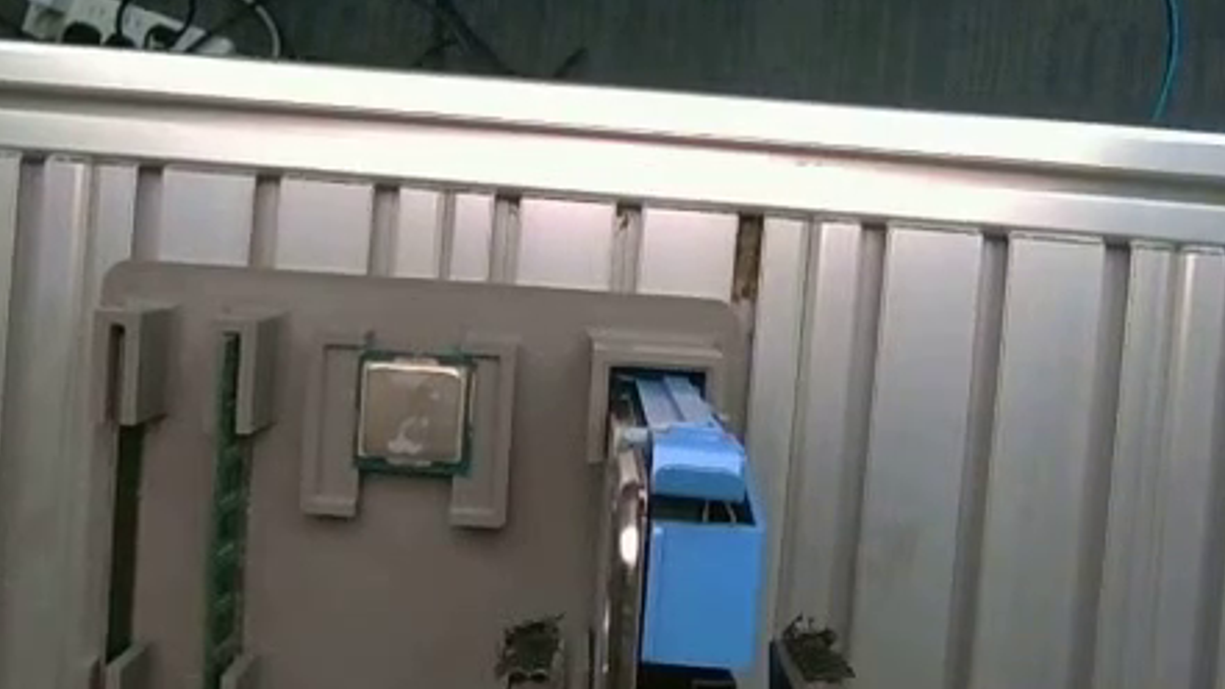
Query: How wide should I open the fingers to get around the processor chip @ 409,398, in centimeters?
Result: 3.4 centimeters
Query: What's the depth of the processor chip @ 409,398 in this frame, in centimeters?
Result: 33.9 centimeters
